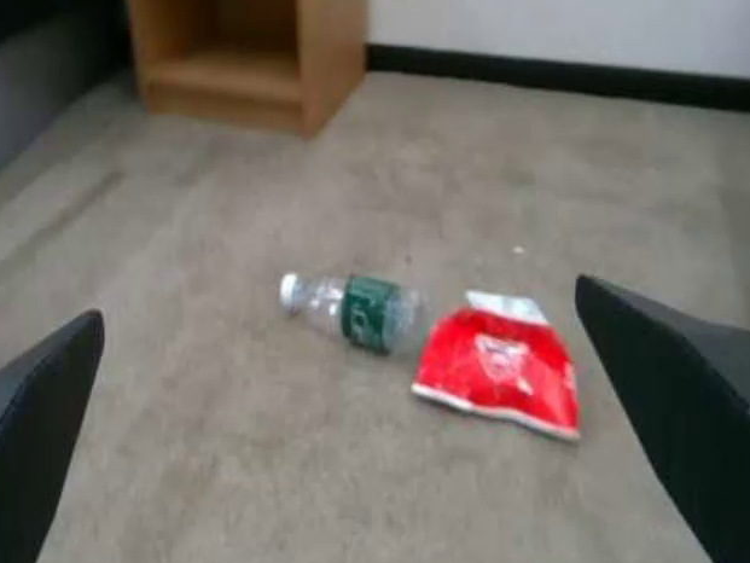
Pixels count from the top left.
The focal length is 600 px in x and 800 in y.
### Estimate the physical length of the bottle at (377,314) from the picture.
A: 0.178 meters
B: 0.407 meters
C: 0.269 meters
A: 0.178 meters

